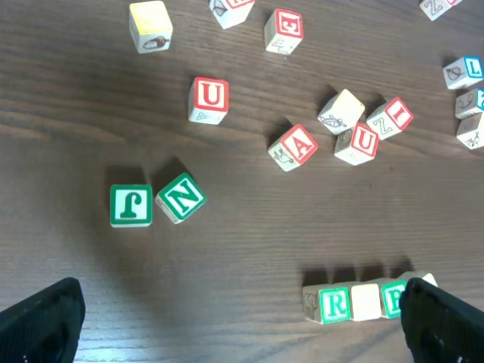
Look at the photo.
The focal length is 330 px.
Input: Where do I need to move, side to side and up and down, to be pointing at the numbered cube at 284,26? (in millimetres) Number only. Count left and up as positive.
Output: -46, 68
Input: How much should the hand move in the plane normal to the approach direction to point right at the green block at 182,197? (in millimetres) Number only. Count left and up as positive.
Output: 45, -54
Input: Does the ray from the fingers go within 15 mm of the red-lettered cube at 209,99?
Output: Nope
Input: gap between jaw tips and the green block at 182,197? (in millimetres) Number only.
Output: 174
